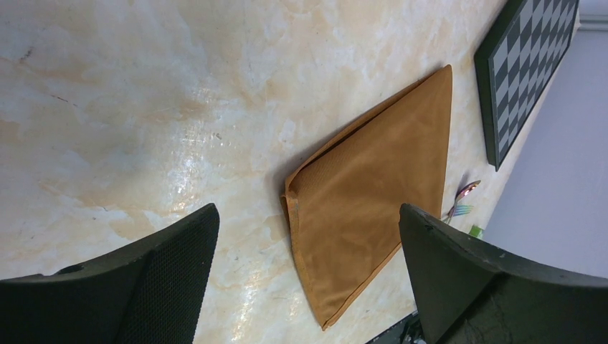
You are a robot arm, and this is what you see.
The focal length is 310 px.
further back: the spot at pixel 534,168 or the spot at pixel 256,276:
The spot at pixel 534,168.
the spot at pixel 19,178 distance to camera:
0.128 m.
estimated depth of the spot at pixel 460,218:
0.629 m.
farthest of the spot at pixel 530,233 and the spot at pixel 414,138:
The spot at pixel 530,233.
